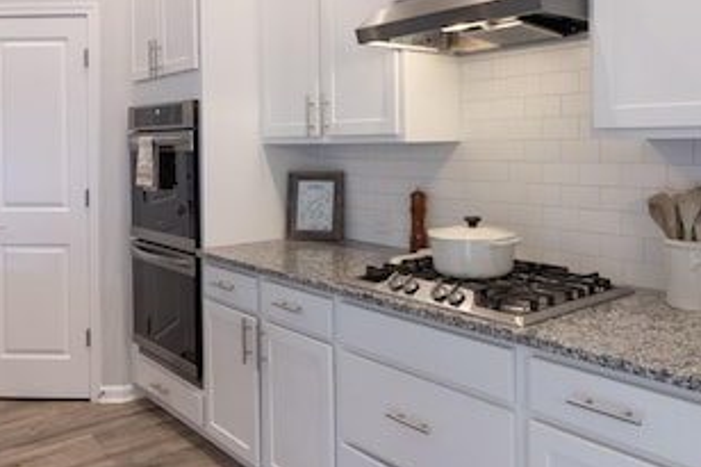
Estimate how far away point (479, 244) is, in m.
2.23
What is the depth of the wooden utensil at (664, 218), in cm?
202.0
